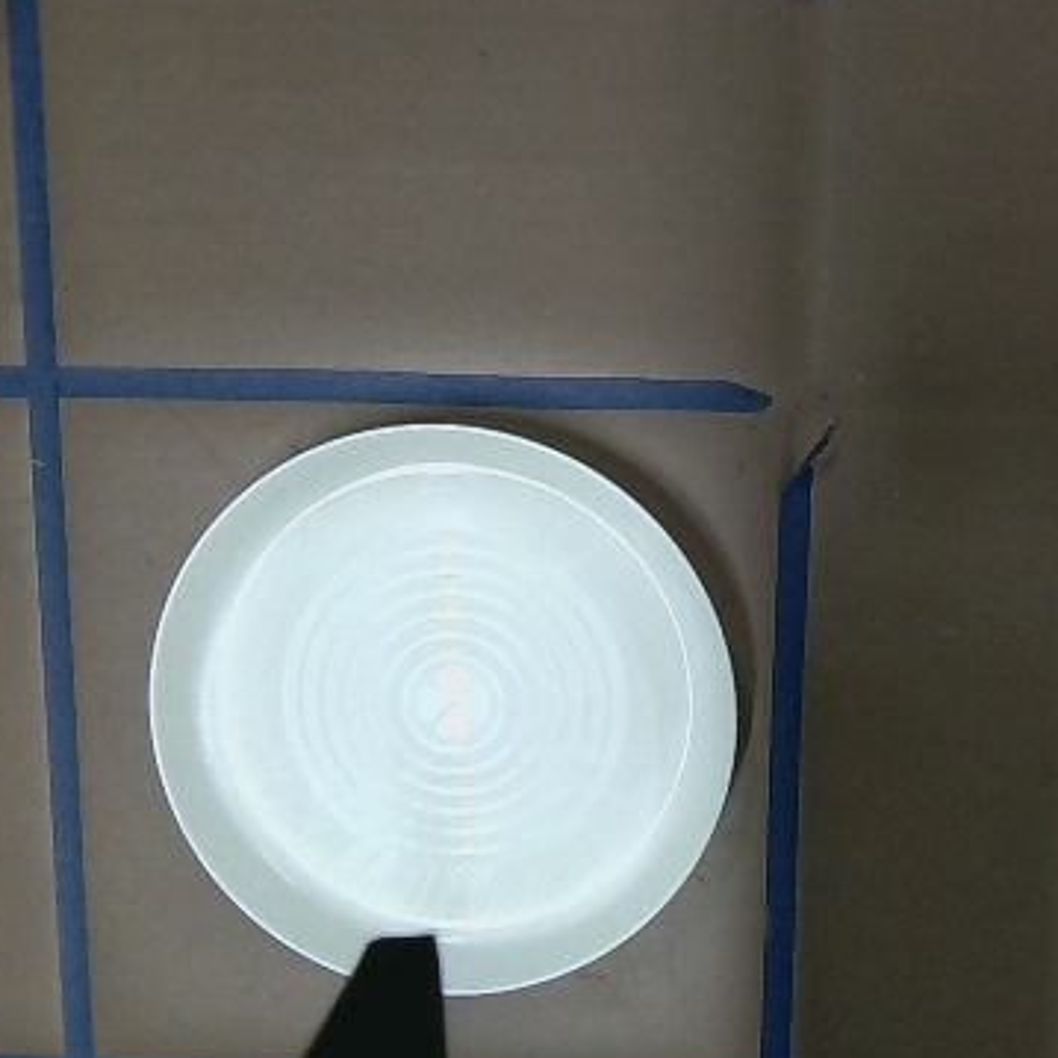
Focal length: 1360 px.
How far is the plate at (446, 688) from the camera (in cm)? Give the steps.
Real size ≈ 18.4 cm
Edges: (153, 651), (733, 760)
Size in the image = √((733 - 153)² + (760 - 651)²) = 590 px
Depth = focal length × real size / size in the image = 1360 × 18.4 / 590 = 42.4 cm
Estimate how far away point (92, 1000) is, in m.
0.463
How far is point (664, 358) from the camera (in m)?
0.420
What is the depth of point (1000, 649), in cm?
43.1
